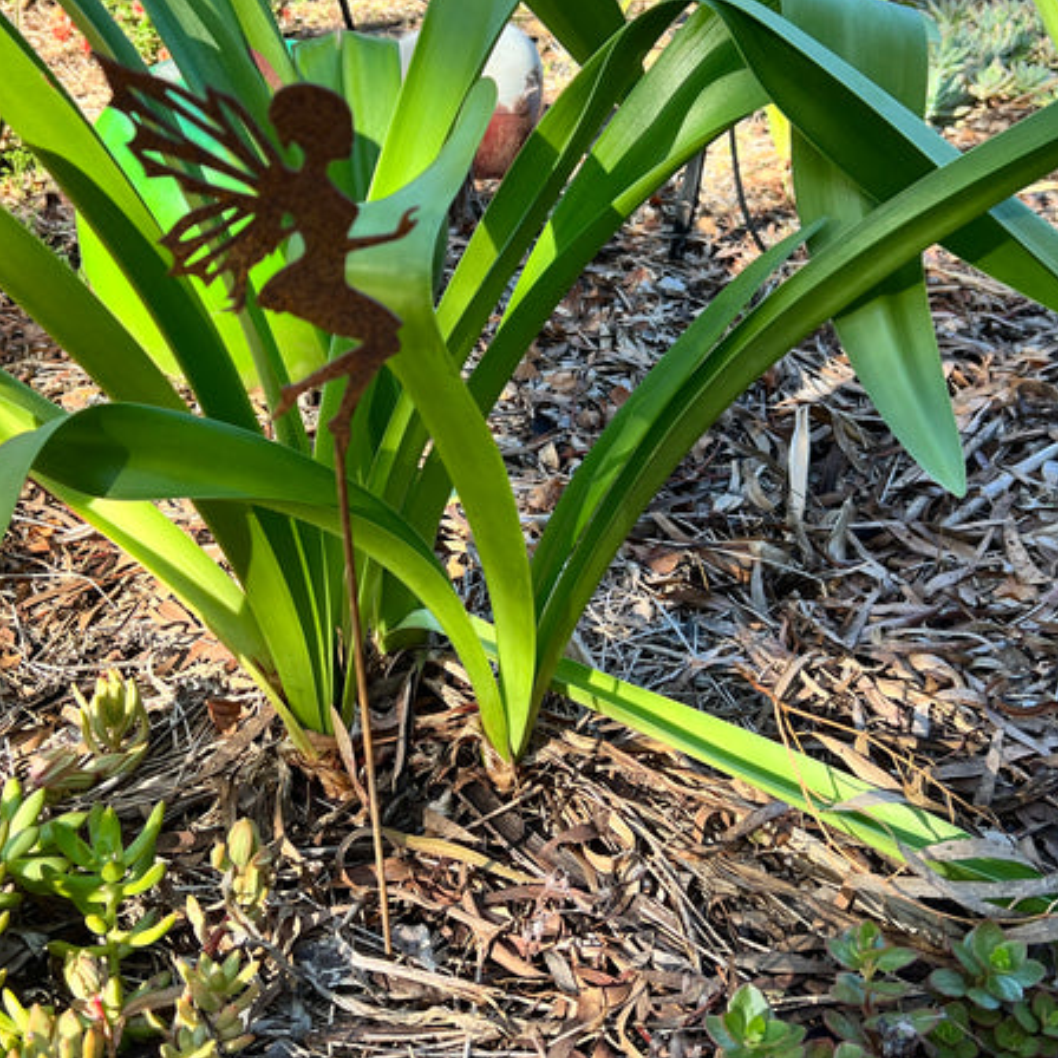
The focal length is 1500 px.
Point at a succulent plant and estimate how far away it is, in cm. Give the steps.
Location: (100, 738)
Edges: (60, 792), (135, 683)
Apparent size = sqrt((135 - 60)^2 + (792 - 683)^2) = 132 px
Physical size ≈ 6.9 cm
Depth = focal length * physical size / apparent size = 1500 * 6.9 / 132 = 78.4 cm
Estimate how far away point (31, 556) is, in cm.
99.5
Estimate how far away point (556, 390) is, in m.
1.18
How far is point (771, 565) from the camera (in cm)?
97.9
